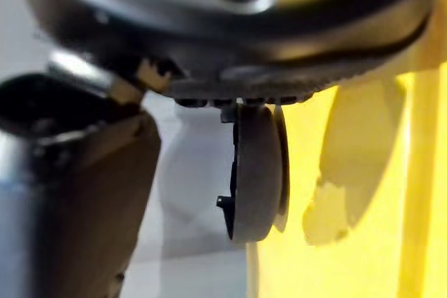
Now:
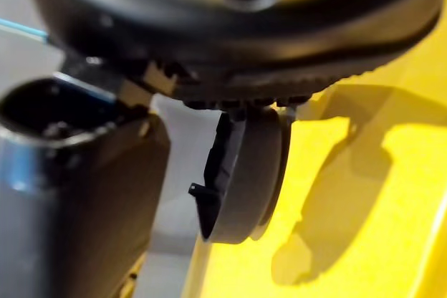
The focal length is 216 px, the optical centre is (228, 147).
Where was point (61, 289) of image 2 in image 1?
on the gripper
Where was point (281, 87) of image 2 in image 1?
on the gripper
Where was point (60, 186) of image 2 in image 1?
on the gripper
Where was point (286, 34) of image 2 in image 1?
on the gripper
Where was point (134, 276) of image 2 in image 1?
on the gripper
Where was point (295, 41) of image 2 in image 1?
on the gripper
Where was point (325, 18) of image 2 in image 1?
on the gripper
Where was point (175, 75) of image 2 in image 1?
on the gripper
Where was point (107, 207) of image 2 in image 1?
on the gripper
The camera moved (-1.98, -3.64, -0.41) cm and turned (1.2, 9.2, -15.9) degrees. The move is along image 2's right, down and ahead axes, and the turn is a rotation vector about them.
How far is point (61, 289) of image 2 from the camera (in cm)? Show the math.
Same point in image 1: it moves with the camera, so can't triangulate
Depth by eye ≈ 4.9 cm
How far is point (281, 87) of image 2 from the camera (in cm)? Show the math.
Same point in image 1: it moves with the camera, so can't triangulate
Depth by eye ≈ 6.6 cm
